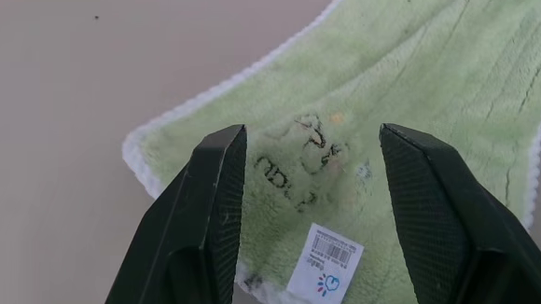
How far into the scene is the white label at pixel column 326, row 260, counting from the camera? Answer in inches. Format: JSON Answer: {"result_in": 5.2}
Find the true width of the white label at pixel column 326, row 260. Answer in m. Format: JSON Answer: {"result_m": 0.020}
